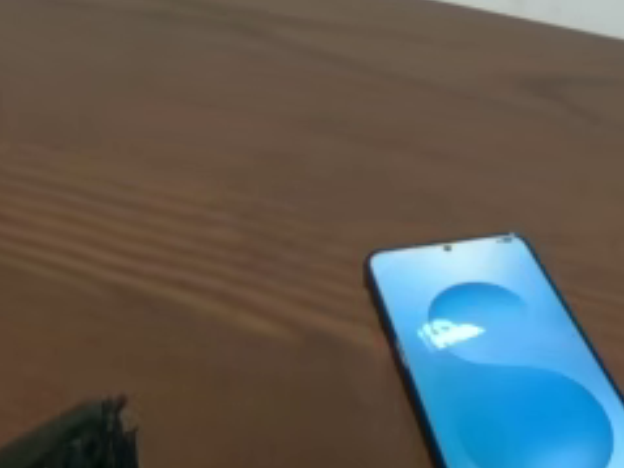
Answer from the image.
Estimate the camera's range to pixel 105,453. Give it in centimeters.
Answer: It's about 9.9 cm away.
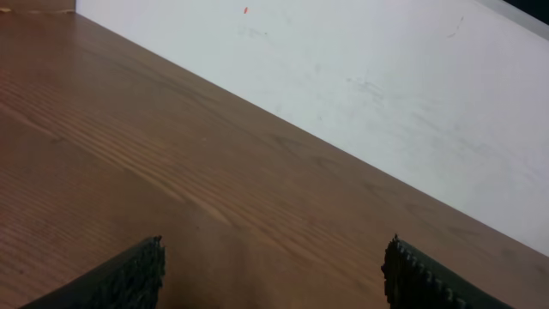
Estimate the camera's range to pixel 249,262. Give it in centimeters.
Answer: It's about 29.4 cm away.
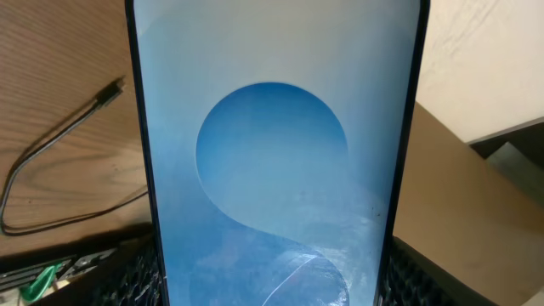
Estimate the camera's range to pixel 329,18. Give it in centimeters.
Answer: It's about 6.9 cm away.
